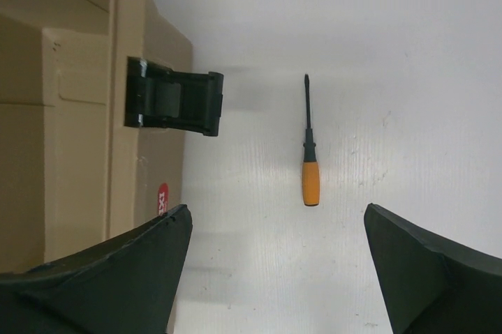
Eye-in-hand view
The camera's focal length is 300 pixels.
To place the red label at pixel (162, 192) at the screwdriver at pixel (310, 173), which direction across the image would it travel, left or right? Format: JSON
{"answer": "right"}

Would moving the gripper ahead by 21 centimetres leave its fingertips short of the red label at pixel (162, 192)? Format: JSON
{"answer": false}

